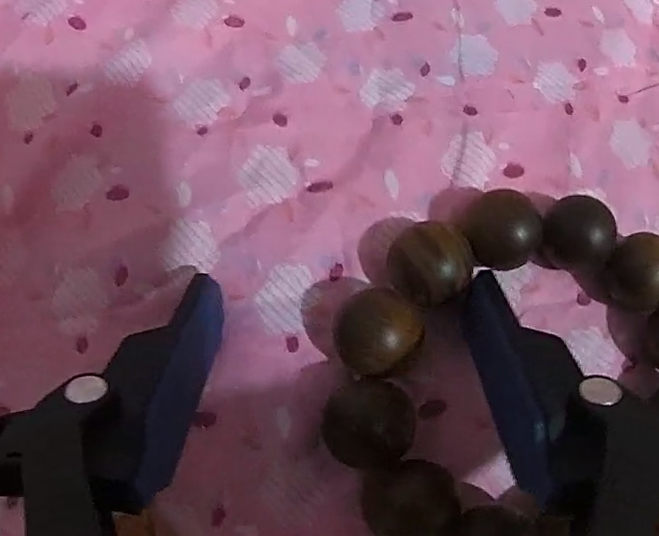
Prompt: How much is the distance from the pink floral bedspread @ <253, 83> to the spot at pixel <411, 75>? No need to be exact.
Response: around 4 cm

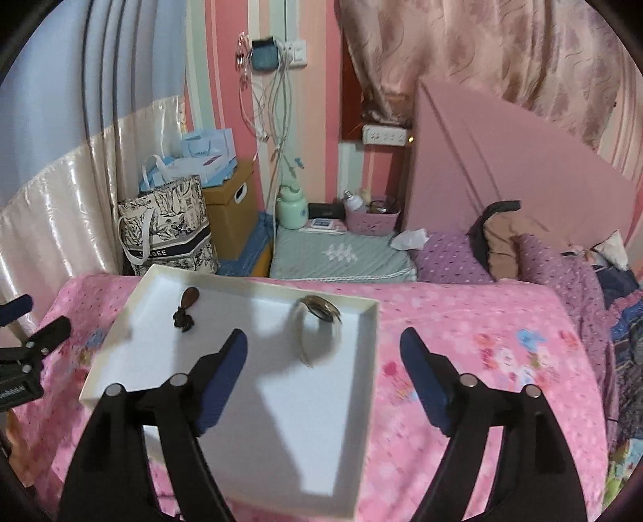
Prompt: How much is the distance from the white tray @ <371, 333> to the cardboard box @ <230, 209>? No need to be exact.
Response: around 60 cm

